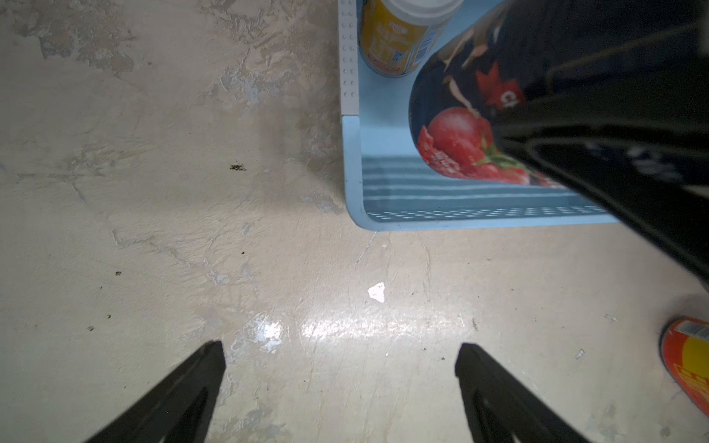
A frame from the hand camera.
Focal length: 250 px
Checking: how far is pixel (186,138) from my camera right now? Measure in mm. Somewhere near 215 millimeters.
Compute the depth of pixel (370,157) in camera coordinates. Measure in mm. That's 228 millimeters.
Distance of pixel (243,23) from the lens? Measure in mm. About 218 millimeters.
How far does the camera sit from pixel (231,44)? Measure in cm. Roughly 21.7 centimeters from the viewpoint.
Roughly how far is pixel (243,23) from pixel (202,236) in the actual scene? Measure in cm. About 17.8 centimeters apart.
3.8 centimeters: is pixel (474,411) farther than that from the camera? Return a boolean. True
